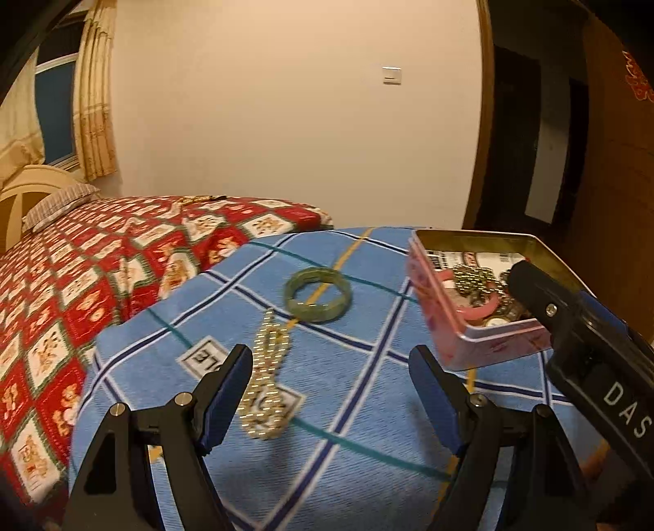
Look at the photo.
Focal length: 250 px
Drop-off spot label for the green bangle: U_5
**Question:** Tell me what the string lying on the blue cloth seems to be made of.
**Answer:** It seems to be made of pearl-like beads.

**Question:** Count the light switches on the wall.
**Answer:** There is one light switch on the wall.

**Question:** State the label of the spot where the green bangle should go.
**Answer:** The green bangle should go to the spot labelled U_5.

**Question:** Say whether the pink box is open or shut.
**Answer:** Open

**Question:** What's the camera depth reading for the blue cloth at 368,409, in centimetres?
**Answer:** From where the picture was taken, the blue cloth at 368,409 is about 14.7cm away.

